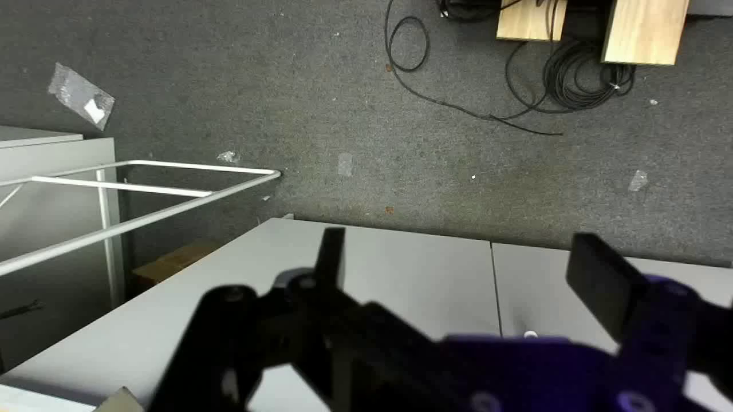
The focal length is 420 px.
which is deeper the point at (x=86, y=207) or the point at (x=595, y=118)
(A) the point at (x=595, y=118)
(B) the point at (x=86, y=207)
B
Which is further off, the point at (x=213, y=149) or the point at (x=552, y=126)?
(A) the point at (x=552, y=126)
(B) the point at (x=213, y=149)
B
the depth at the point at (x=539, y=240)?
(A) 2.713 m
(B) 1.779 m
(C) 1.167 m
C
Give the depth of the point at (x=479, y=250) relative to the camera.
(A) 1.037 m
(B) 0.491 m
A
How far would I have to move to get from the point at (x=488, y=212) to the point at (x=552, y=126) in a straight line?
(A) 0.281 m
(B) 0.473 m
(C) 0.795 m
A
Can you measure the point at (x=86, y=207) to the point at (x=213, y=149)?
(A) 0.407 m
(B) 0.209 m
A
